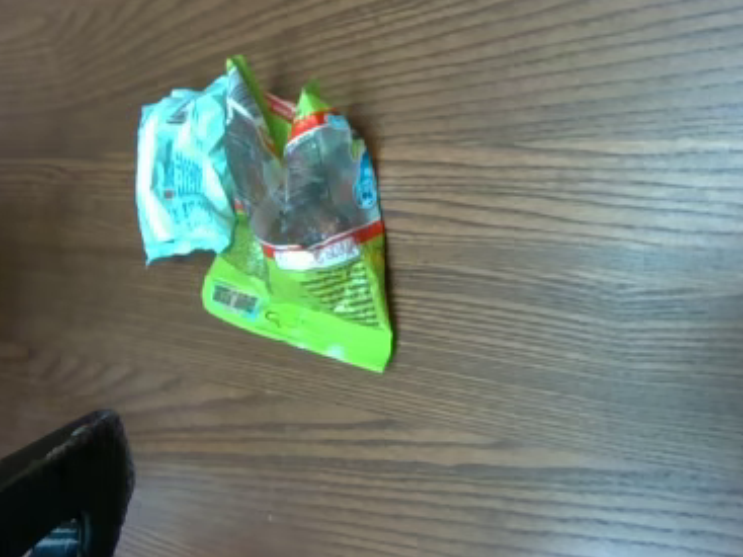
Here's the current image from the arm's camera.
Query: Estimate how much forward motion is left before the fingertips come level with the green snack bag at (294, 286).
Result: 25.6cm.
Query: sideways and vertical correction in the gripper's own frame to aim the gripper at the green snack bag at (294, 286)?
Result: Left by 8.8cm, then down by 13.0cm.
